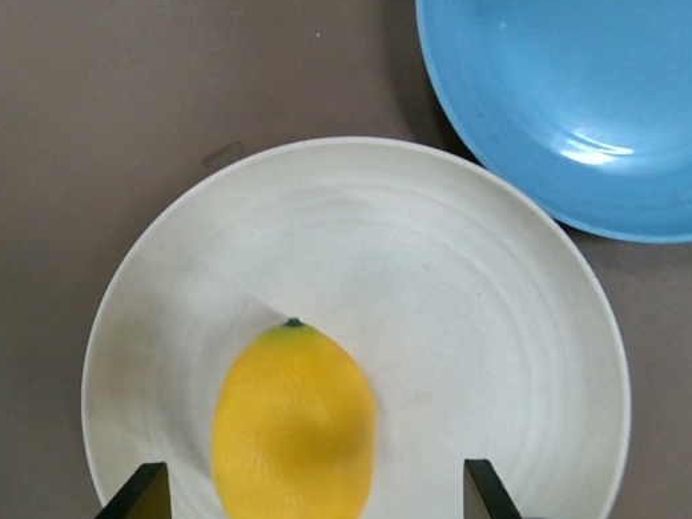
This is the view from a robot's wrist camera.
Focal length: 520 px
What depth does the camera see the spot at [149, 507] at? I need it in centimeters. Reply in plain English.
Depth: 13.2 cm.

What depth does the camera see the spot at [248, 137] at? I need it in centimeters. Reply in plain English.
Depth: 24.0 cm.

What depth does the camera see the spot at [518, 423] at? I need it in centimeters. Reply in plain English.
Depth: 22.1 cm.

What depth does the camera see the spot at [462, 266] at? I need it in centimeters. Reply in plain English.
Depth: 22.1 cm.

What depth does the camera see the spot at [587, 221] at? I need it in centimeters. Reply in plain English.
Depth: 21.5 cm.

